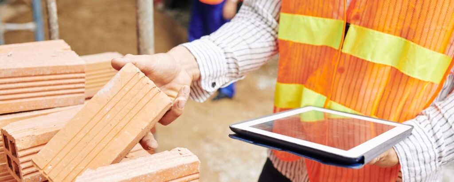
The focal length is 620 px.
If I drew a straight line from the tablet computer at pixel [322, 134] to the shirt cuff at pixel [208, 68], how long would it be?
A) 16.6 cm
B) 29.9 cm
B)
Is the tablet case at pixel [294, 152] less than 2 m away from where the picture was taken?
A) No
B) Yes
B)
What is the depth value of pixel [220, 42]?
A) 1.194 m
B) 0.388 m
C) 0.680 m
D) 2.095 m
A)
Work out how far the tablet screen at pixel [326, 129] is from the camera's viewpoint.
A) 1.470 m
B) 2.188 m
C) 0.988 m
C)
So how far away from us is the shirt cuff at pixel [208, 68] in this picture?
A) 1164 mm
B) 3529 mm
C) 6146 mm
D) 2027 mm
A)
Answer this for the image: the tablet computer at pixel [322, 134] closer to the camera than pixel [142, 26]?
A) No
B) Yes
B)
